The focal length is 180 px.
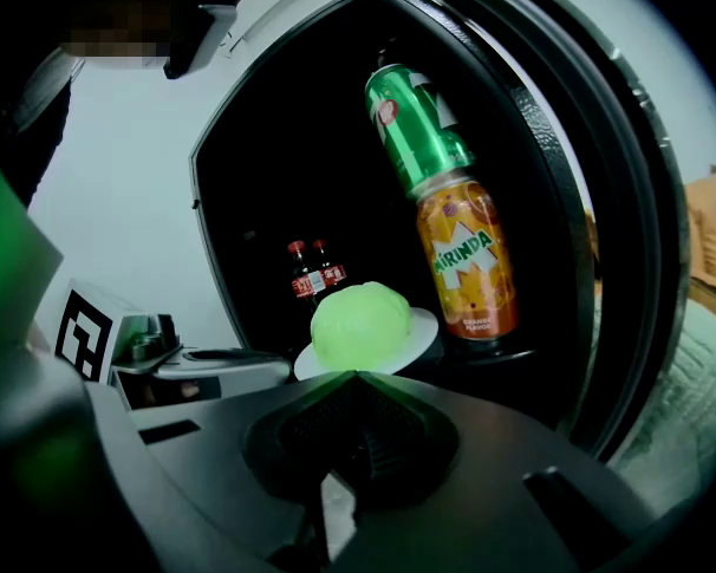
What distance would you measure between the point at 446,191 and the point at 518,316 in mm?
92

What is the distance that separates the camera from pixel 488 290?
93 millimetres

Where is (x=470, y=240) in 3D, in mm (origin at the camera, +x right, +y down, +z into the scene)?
(65, -27, 91)

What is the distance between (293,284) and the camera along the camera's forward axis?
273mm

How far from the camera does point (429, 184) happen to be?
9.8 centimetres

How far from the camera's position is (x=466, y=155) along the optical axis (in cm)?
8.4

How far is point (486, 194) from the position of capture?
87mm

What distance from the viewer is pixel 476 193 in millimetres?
87

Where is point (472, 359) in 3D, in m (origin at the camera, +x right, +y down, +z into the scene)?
(0.081, 0.052, 0.108)

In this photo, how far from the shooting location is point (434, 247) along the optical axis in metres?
0.109

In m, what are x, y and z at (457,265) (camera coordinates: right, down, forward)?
(0.060, -0.013, 0.099)

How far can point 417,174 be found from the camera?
3.89 inches

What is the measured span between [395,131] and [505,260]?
10.9cm

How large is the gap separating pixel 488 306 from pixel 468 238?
0.043 meters

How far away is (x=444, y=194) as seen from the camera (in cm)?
9.5
